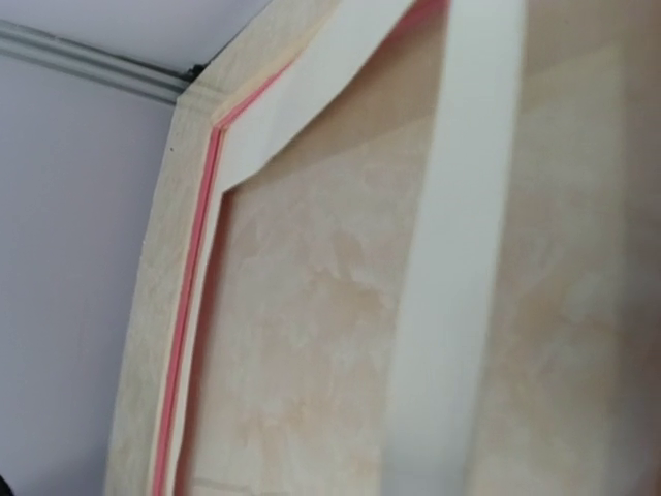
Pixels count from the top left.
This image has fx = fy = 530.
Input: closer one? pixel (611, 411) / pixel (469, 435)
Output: pixel (611, 411)
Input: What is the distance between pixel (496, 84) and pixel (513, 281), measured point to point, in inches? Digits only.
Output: 2.5
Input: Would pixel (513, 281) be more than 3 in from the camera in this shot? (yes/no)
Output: Yes
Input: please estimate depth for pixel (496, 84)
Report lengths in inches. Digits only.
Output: 6.1
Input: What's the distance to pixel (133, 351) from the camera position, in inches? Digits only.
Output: 20.9
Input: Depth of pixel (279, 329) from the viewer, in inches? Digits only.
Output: 9.7
